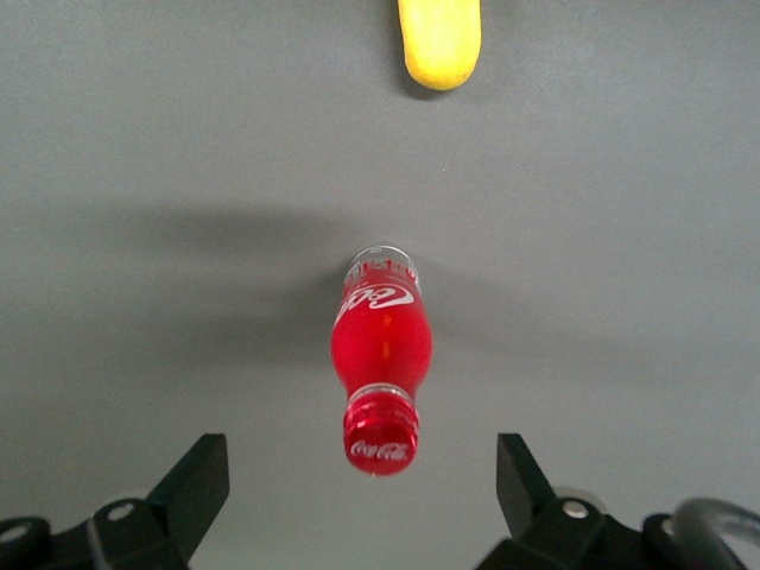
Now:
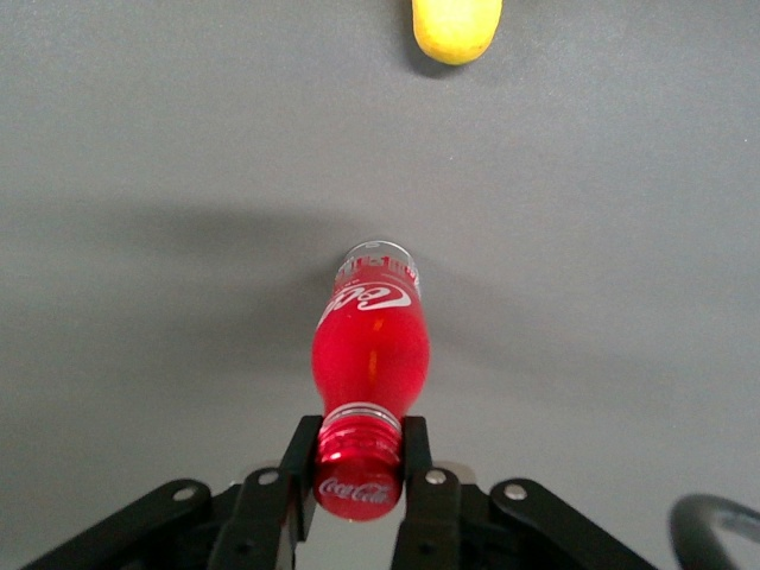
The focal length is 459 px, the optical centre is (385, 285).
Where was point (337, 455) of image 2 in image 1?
[363, 423]
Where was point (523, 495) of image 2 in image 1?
on the gripper
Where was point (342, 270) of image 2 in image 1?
[350, 273]
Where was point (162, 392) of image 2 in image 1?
[191, 389]
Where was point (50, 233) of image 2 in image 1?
[88, 251]
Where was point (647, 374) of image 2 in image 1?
[630, 356]
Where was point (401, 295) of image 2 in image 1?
[405, 293]
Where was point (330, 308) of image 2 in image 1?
[345, 308]
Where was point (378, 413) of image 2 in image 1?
[393, 390]
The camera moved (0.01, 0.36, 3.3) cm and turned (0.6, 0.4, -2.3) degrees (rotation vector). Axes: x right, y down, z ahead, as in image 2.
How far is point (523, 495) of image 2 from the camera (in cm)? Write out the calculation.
Match in image 1: it moves with the camera, so can't triangulate
Depth ≈ 10.0 cm
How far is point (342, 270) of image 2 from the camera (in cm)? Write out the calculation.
Match in image 1: (350, 273)
Lens distortion: small
Corrected for the turn = (350, 273) rotated by (-0.6, -0.4, 2.3) degrees = (347, 276)
Shift in y = 276 − 270 = 6 px, too small to triangulate
Depth ≈ 25.8 cm
